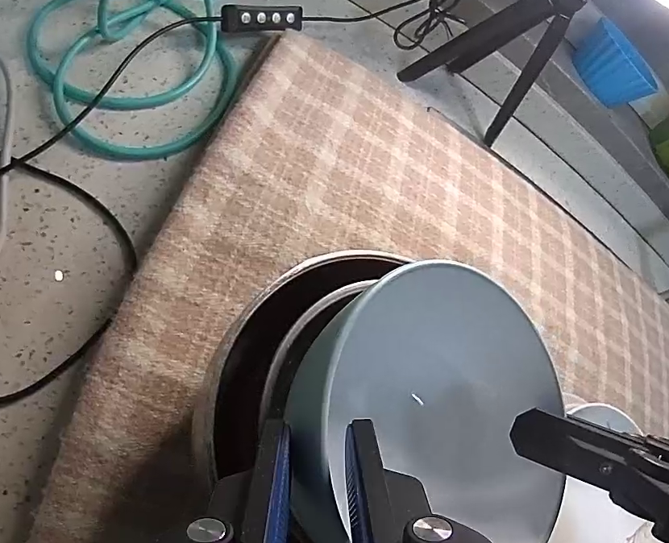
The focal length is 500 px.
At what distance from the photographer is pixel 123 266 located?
0.767ft

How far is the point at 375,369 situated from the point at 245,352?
0.04 metres

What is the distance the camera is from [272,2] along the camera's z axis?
0.39 metres

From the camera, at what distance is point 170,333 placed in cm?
20.3

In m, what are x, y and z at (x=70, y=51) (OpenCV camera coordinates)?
(-0.156, -0.135, 0.246)

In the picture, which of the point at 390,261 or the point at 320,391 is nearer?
the point at 320,391

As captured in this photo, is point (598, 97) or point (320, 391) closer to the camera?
point (320, 391)

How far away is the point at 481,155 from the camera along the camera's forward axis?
0.39 metres

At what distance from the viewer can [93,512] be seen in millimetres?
154

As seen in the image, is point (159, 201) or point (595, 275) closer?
point (159, 201)

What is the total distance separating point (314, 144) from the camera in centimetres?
29.1

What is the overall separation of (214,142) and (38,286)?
0.379 ft

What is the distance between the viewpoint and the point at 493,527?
0.474 ft

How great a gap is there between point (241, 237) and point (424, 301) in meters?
0.12

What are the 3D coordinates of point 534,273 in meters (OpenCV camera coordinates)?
(0.154, 0.000, 0.360)

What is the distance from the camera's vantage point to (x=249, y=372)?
5.74 inches
